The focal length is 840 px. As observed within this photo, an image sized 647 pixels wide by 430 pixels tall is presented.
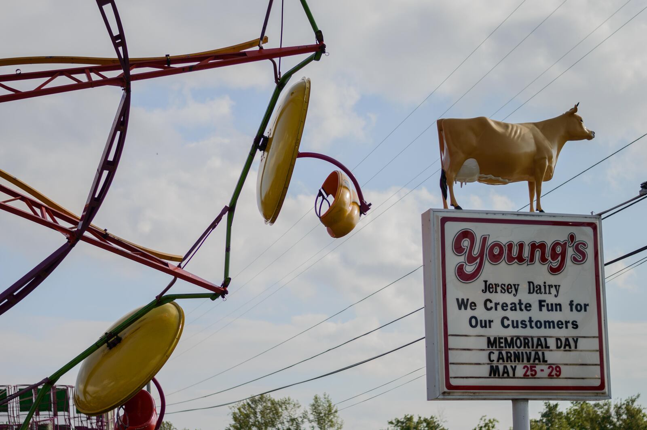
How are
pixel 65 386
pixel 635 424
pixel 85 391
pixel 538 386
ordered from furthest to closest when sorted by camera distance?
pixel 635 424
pixel 65 386
pixel 85 391
pixel 538 386

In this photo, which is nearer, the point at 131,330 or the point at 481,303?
the point at 481,303

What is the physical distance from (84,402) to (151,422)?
2.39 meters

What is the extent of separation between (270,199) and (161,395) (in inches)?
233

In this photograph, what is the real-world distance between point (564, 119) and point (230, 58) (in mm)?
5583

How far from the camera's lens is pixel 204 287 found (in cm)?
1311

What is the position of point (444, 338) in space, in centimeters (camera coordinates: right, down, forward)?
(162, 166, 1124)

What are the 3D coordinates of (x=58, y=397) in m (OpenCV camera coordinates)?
(-6.51, 4.49, 20.52)

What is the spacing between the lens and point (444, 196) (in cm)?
1261

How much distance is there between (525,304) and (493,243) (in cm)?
95

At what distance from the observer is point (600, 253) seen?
12227 mm

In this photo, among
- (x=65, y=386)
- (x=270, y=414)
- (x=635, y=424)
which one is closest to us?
(x=65, y=386)

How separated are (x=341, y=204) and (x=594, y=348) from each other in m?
4.10

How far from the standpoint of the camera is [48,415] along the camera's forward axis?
17.9 metres

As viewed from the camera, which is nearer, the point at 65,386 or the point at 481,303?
the point at 481,303

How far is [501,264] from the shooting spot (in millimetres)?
11734

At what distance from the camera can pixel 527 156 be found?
13.0 m

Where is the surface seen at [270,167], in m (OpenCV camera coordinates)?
(-0.73, -0.66, 11.55)

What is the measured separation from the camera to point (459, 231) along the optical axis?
11.7 meters

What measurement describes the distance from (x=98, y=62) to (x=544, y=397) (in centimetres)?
780

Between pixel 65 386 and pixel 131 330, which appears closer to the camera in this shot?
pixel 131 330

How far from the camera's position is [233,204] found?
525 inches

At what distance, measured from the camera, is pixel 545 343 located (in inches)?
456
